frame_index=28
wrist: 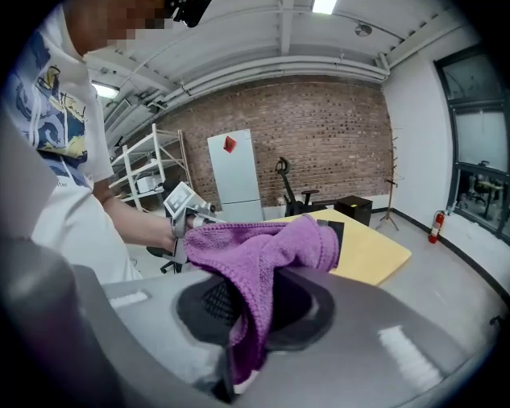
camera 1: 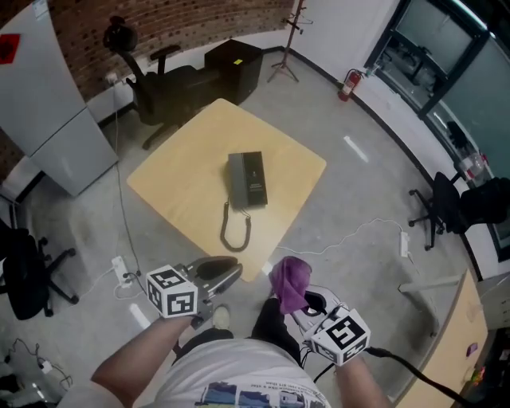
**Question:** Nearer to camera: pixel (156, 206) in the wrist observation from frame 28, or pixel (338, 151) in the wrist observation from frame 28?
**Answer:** Pixel (338, 151) in the wrist observation from frame 28

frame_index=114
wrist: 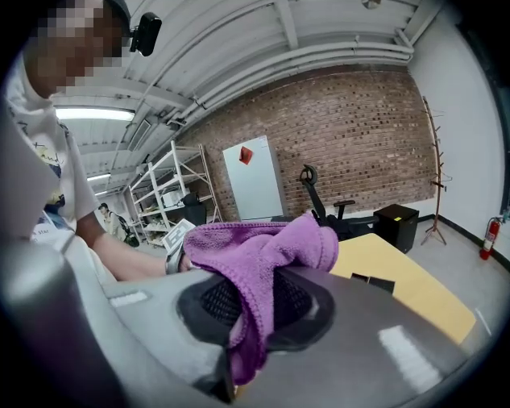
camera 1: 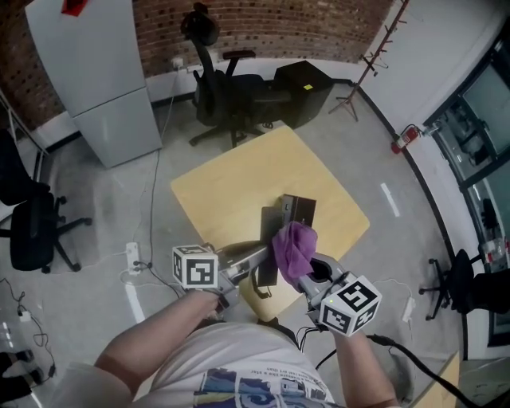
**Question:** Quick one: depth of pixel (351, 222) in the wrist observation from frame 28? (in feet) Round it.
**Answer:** 2 feet

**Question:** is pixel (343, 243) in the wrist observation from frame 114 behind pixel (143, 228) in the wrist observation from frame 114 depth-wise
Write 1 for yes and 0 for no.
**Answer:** 0

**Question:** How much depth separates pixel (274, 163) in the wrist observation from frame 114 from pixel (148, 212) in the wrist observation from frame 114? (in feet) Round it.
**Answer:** 4 feet

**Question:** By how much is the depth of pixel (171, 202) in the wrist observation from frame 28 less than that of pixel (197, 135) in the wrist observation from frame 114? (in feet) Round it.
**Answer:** 6 feet

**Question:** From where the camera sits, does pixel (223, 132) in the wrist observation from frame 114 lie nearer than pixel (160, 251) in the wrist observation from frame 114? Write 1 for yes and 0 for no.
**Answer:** 1

